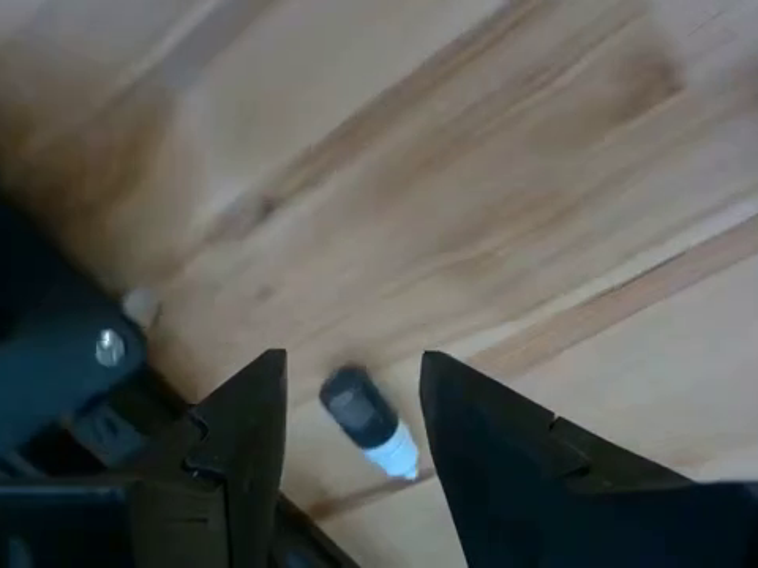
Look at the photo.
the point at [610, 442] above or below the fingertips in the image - Below
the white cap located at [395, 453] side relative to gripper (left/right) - Right
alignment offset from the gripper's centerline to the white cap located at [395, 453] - Right 2 centimetres / down 7 centimetres
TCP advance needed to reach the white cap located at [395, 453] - 6 centimetres
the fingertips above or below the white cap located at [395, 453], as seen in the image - Above
